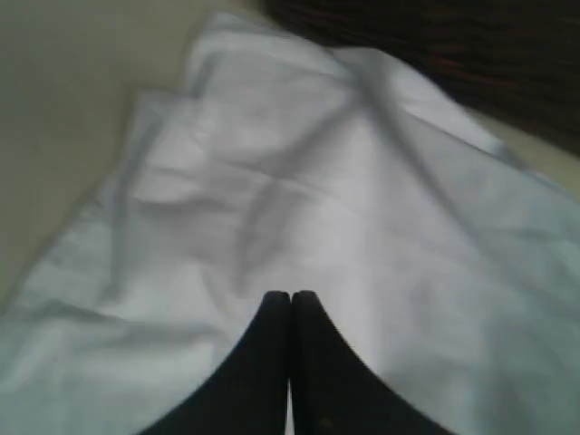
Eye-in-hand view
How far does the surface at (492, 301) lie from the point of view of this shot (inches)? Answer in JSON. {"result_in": 9.6}
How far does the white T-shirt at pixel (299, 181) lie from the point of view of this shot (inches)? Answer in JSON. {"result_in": 11.9}
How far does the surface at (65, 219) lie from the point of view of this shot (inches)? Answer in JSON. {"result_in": 13.3}
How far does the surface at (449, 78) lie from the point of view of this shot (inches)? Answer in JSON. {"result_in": 12.2}
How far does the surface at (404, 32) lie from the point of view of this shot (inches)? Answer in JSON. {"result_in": 12.5}
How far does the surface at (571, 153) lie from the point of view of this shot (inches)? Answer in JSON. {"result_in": 10.5}
